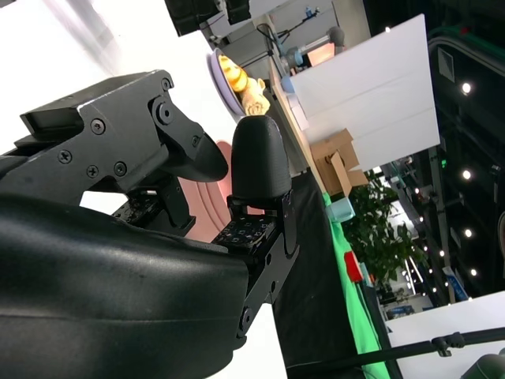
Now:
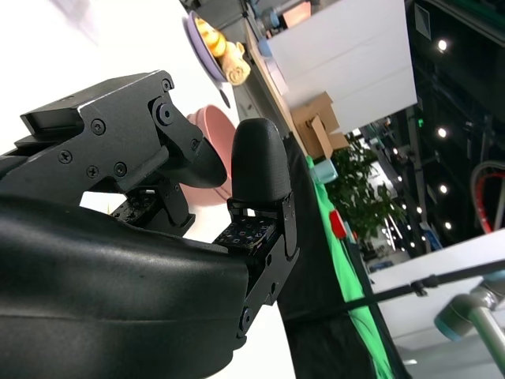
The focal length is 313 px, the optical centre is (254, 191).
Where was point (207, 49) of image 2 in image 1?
[228, 84]
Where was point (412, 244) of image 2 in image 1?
[434, 289]
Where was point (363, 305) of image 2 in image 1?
[378, 361]
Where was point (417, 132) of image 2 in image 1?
[440, 173]
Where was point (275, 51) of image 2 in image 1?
[298, 88]
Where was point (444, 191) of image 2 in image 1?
[469, 235]
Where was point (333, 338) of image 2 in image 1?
out of view
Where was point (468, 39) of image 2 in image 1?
[493, 83]
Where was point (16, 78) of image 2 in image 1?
[21, 108]
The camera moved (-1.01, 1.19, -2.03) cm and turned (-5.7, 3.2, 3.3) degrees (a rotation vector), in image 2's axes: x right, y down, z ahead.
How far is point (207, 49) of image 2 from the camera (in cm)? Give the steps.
In image 1: (228, 84)
Lens distortion: small
Corrected for the turn = (228, 84) rotated by (5.7, -3.2, -3.3) degrees = (202, 49)
Shift in x = 202 - 207 = -5 px, too small to triangulate
Depth ~ 73.0 cm
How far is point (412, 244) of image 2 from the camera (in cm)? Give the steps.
In image 1: (434, 289)
Lens distortion: small
Corrected for the turn = (434, 289) rotated by (5.7, -3.2, -3.3) degrees = (412, 244)
Shift in x = 412 - 412 = 0 px, too small to triangulate
Depth ~ 475.8 cm
